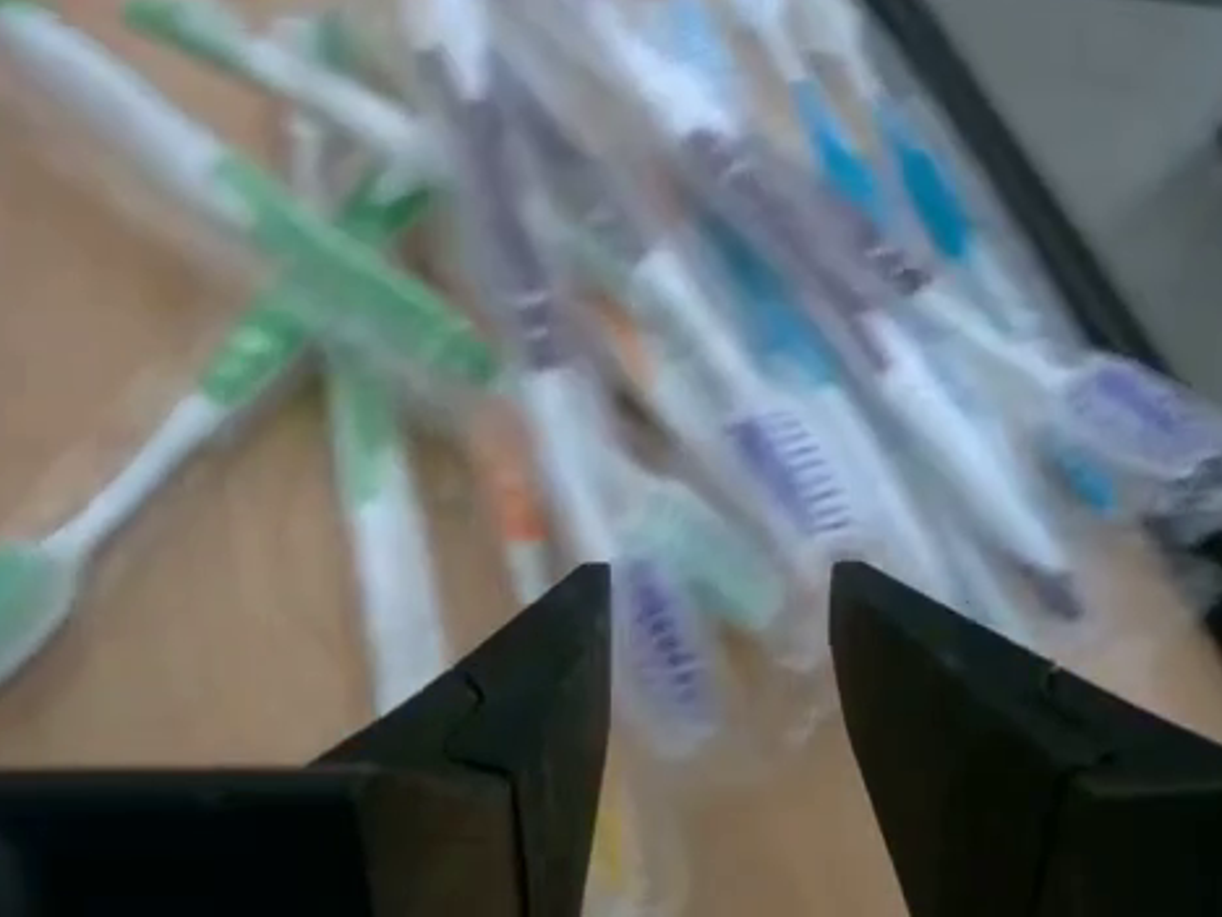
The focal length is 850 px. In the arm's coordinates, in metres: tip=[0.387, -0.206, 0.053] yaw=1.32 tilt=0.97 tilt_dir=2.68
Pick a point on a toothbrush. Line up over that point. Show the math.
Toothbrush: at (664, 646)
Spot straight below the gripper: (636, 680)
Offset right in the picture ~ 0.005 m
Offset up in the picture ~ 0.006 m
Picture right, in the arm's axes = (cos(yaw), sin(yaw)) = (cos(1.32), sin(1.32)) = (0.248, 0.969)
Picture up, in the arm's axes = (-sin(yaw), cos(yaw)) = (-0.969, 0.248)
Move = offset right * picture right + offset up * picture up = 0.005 * (0.248, 0.969) + 0.006 * (-0.969, 0.248) = (-0.005, 0.006) m
Target = tip + move = (0.387, -0.206) + (-0.005, 0.006) = (0.382, -0.200) m
Distance to move = sqrt((-0.005)**2 + 0.006**2) = 0.008 m
Lined up to begin with (within 0.02 m)? 0.008 < 0.02, so yes
